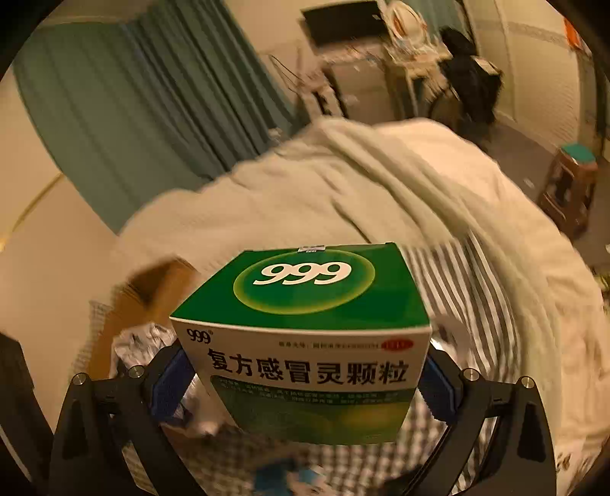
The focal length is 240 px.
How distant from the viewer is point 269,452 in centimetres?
24.0

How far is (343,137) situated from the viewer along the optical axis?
0.564 meters

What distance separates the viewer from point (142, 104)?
122.8cm

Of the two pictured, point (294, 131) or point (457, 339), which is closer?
point (457, 339)

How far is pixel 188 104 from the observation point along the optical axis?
1.743 m

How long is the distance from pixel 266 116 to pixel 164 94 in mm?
1059

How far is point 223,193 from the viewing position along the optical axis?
72.6 centimetres

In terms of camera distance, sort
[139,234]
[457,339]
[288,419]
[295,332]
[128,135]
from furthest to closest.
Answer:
[128,135] > [139,234] > [457,339] > [288,419] > [295,332]

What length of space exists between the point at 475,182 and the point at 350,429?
0.592 m

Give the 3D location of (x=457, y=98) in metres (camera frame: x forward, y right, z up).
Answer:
(1.033, 0.991, 1.019)

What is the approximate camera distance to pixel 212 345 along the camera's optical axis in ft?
0.257

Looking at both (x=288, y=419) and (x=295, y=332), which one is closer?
(x=295, y=332)

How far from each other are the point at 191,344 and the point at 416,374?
0.278 ft

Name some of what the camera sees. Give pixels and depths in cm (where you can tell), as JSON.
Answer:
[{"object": "wrapper", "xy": [145, 343], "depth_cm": 14.1}, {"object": "checked cloth", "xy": [343, 466]}, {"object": "stool", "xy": [572, 183]}]

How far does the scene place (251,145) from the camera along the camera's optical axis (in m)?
2.211

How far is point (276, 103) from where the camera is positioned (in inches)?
73.67

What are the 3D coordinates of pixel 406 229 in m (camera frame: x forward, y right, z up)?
(0.388, 0.180, 0.046)

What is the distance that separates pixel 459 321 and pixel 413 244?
15.5 cm
